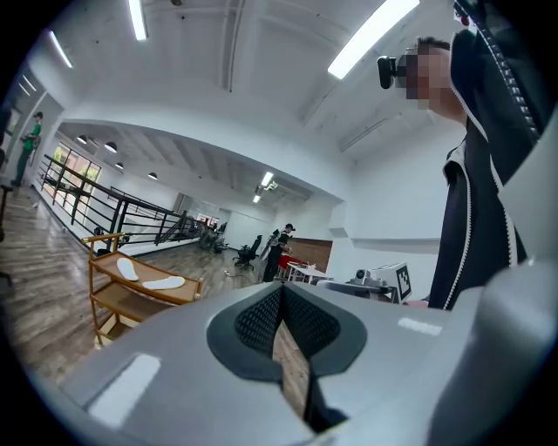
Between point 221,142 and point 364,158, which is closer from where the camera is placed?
point 221,142

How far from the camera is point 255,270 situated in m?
4.129

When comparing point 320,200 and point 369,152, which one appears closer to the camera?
point 369,152

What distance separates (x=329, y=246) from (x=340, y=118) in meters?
2.483

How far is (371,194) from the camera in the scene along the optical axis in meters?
1.827

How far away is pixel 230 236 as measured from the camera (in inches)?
218.39

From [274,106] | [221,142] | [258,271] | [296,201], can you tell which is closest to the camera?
[221,142]

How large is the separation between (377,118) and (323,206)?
7.252ft

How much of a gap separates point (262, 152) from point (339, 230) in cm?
177.4

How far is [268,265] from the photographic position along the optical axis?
2.552 meters

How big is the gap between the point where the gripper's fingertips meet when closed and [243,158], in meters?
1.985

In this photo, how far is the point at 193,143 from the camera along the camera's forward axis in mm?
1604

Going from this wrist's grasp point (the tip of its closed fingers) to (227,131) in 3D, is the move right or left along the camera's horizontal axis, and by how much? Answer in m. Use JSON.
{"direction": "left", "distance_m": 0.813}

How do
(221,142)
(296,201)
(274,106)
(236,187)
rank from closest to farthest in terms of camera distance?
1. (221,142)
2. (274,106)
3. (296,201)
4. (236,187)

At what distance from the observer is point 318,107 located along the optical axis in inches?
64.06

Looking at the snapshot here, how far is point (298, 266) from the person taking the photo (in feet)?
7.791

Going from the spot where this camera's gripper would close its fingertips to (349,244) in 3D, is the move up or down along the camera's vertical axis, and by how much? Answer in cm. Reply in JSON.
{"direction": "down", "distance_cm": 37.4}

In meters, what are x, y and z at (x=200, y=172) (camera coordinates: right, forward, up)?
(-3.808, 5.517, 2.209)

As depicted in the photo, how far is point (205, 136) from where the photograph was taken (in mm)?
1559

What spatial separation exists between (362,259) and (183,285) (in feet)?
7.180

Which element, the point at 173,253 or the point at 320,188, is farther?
the point at 173,253

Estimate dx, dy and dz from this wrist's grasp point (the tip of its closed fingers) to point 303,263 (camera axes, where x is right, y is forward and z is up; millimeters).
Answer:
(583, 3096, -1085)

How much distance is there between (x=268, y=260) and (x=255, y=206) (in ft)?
13.086

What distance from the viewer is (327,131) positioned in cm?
216.1

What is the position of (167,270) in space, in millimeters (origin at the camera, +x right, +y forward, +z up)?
(-2018, 1827, -926)

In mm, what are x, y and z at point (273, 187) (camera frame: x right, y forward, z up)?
(-232, 4092, 998)

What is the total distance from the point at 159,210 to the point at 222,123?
232.6 centimetres
